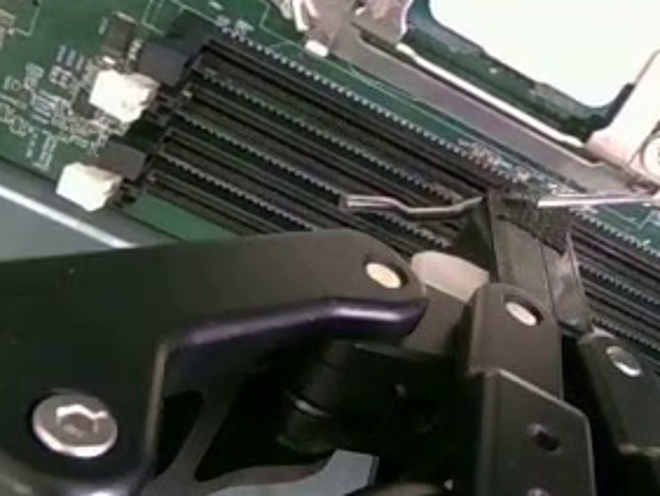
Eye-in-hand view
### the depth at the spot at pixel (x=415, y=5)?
Depth: 0.165 meters.

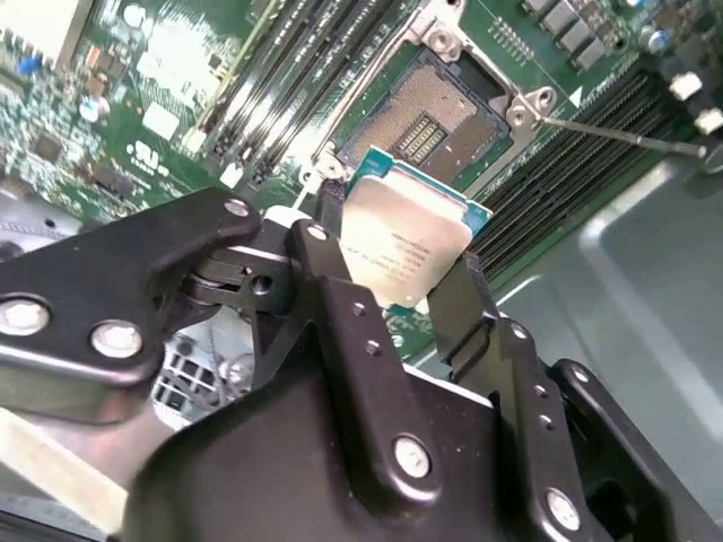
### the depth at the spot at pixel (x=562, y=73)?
Depth: 0.183 meters.

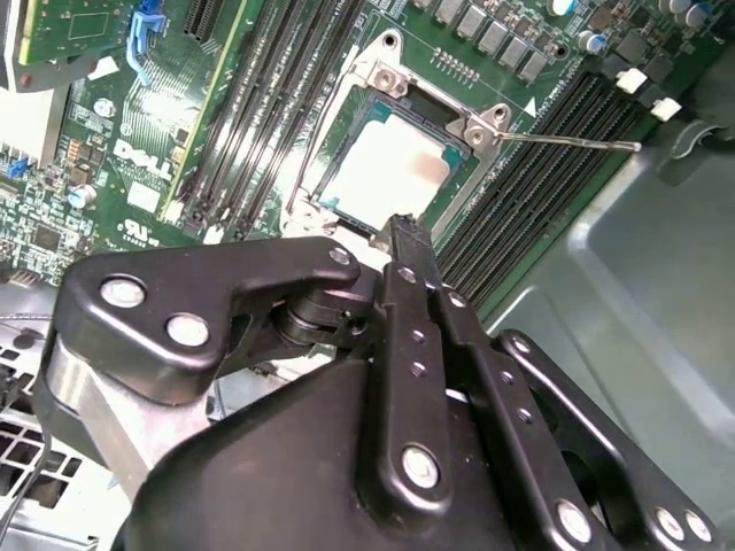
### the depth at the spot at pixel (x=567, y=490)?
Depth: 0.073 meters.

